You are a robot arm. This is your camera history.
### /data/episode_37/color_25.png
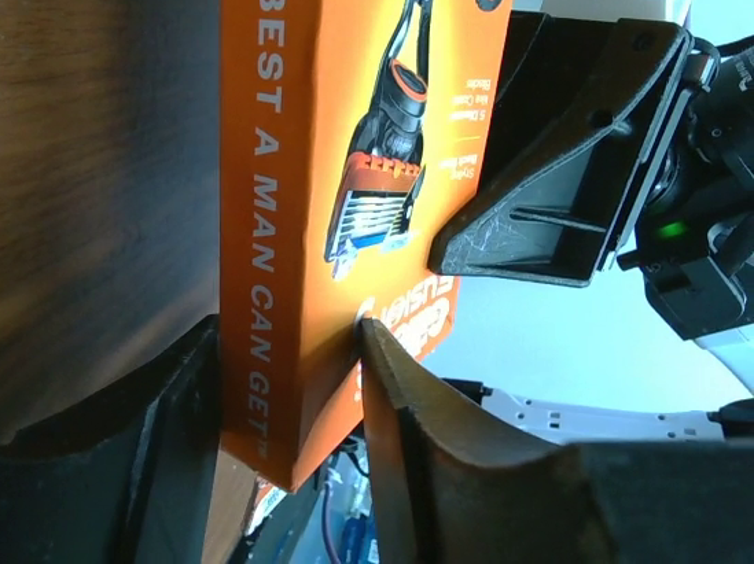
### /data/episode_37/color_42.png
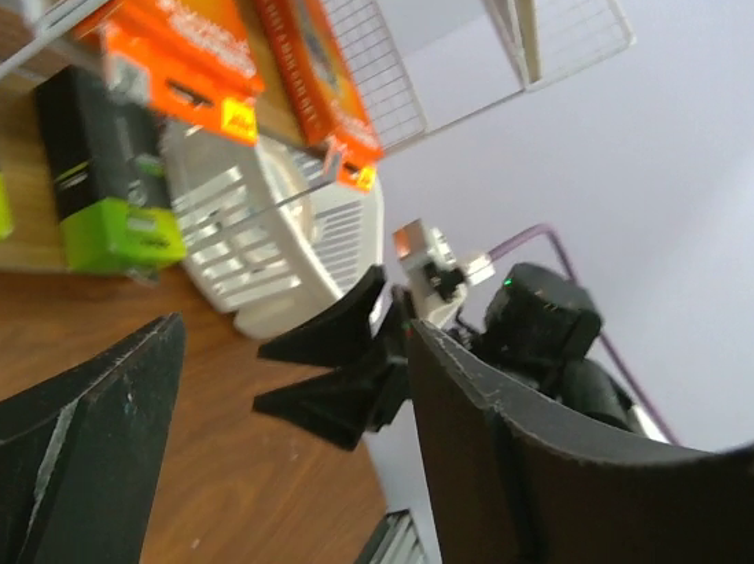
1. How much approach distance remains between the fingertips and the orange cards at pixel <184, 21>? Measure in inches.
5.7
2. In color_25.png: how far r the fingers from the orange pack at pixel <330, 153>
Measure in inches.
2.4
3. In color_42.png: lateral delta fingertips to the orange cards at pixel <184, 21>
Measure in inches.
left by 2.0
